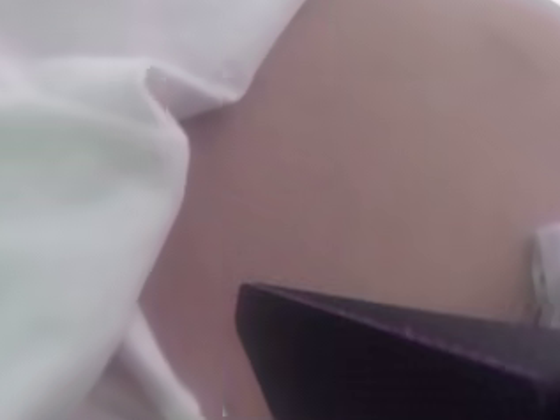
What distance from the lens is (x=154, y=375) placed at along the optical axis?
200 millimetres

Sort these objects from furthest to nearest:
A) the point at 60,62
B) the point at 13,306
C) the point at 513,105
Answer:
the point at 513,105 → the point at 60,62 → the point at 13,306

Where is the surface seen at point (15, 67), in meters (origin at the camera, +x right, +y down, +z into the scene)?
(-0.095, -0.052, 0.202)

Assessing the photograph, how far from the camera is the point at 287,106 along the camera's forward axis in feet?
0.750

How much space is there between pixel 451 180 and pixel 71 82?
14.8cm

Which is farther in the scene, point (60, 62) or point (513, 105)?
point (513, 105)

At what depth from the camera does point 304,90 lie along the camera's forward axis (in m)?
0.231

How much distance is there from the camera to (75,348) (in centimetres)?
17.7

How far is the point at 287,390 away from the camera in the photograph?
0.099m

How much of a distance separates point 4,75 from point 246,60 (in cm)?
9.2

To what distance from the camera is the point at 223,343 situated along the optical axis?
0.210 meters

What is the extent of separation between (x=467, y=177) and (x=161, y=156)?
0.398 feet

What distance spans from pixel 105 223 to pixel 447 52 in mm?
156

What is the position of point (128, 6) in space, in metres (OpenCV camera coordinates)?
(-0.058, -0.081, 0.227)

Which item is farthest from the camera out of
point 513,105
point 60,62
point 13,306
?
point 513,105

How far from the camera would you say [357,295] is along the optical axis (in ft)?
0.721

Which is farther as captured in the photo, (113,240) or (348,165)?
(348,165)

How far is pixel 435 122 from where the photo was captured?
0.777 ft

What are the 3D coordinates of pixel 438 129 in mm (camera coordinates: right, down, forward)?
(65, -29, 237)

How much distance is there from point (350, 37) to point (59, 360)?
0.534ft

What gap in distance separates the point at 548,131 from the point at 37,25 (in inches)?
8.66

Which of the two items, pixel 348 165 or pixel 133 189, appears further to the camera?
pixel 348 165

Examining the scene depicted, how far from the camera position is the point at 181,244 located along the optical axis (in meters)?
0.213
